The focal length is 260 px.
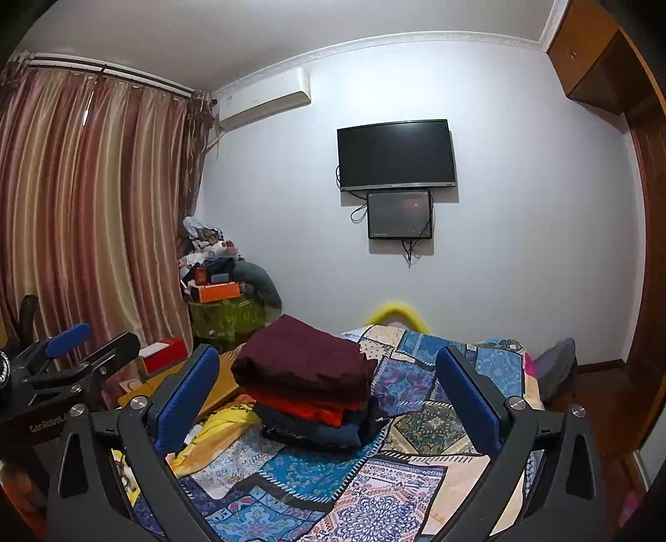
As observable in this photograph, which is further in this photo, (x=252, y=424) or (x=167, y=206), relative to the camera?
(x=167, y=206)

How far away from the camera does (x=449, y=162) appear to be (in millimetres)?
1301

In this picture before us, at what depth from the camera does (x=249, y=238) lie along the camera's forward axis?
6.506 feet

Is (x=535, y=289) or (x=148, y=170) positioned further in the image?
(x=148, y=170)

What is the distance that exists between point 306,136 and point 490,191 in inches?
51.48

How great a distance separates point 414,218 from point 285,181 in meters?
0.963

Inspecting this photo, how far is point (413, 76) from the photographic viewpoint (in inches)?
50.85

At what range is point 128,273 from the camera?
1.402 meters

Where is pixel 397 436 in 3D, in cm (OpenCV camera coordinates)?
(16.2, 35.8, 48.3)

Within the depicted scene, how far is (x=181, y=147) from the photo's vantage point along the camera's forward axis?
68.54 inches

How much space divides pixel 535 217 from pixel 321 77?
1.799 metres

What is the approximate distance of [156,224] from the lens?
158.9 cm

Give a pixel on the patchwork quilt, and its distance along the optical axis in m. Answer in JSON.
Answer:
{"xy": [374, 479], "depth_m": 0.366}

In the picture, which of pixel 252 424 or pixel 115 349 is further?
pixel 252 424

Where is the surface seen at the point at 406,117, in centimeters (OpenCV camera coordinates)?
(52.8, -104.2, 138.6)

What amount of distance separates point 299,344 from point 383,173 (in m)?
1.268

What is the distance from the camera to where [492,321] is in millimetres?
1402

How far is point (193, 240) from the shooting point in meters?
1.985
